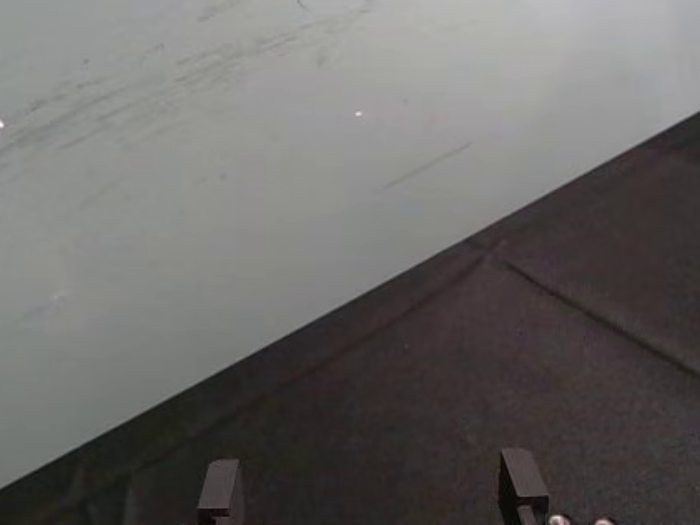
Along the viewing direction, how far away is the surface at 596,384? Measure in centimeters. 37.3 cm
Can you tell me which is farther away, the surface at 539,276 or the surface at 97,183? the surface at 97,183
Estimate how far from the lens the surface at 497,338 is. Measure in centimeters. 44.6 cm
